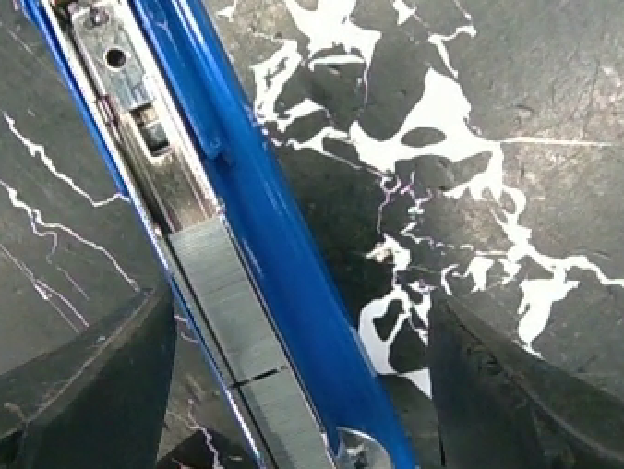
Prompt: Which is at less depth: the surface at <189, 362> or the surface at <569, 421>?
Response: the surface at <569, 421>

Prompt: what depth is the surface at <475, 4> at
Response: approx. 15.9 centimetres

Prompt: How far away does the surface at <45, 126> sit from the point where this was shot?
Response: approx. 17.0 centimetres

Prompt: How far back from the lens is the surface at <102, 285>?
Response: approx. 17.9 centimetres

